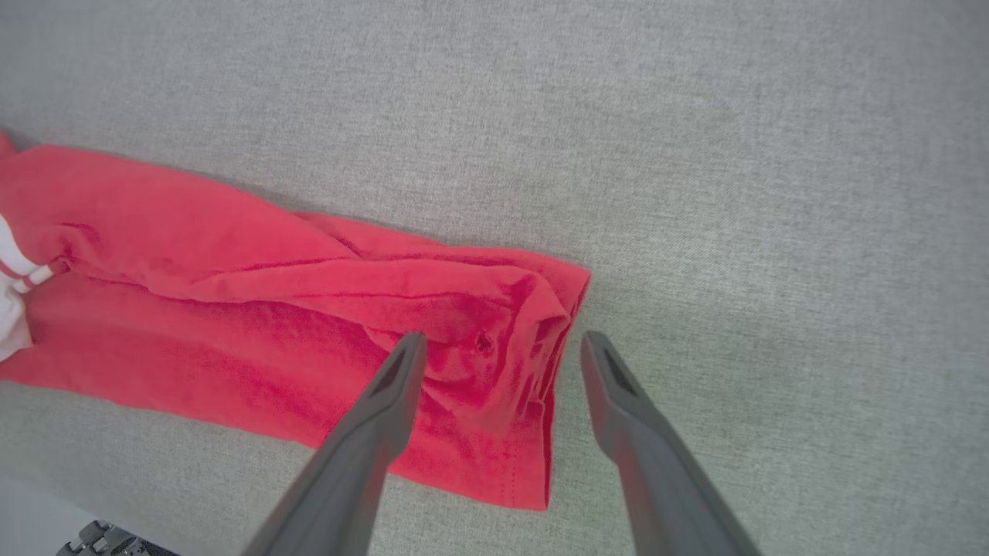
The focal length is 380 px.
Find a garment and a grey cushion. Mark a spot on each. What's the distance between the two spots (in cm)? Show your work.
Garment: at (225, 310), depth ≈ 17.0 cm
Grey cushion: at (726, 149), depth ≈ 15.8 cm
Difference in the image plane ≈ 23.1 cm
Depth difference = 17.0 − 15.8 = 1.2 cm
Straight-line distance = √(difference in the image plane² + depth difference²) = √(23.1² + 1.2²) = 23.1 cm
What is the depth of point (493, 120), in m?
0.17
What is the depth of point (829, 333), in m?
0.14
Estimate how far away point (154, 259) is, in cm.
17.1
